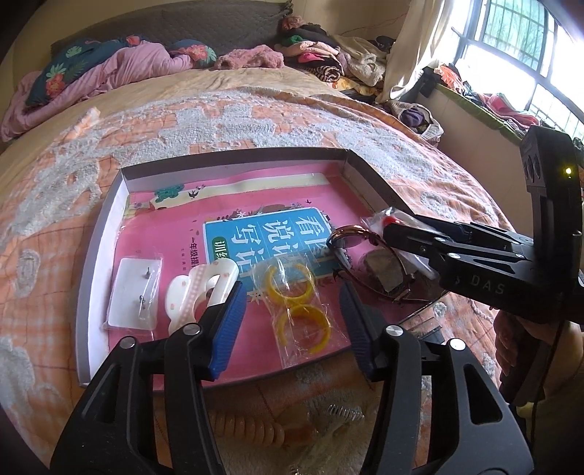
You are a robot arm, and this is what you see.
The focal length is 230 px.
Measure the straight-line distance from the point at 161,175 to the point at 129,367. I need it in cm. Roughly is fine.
23 cm
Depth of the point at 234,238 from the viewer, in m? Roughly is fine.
0.20 m
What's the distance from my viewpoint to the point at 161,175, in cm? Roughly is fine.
22 cm
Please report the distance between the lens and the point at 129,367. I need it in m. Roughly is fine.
0.05 m
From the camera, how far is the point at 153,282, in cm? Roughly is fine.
15 cm
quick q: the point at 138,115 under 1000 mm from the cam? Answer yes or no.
Yes
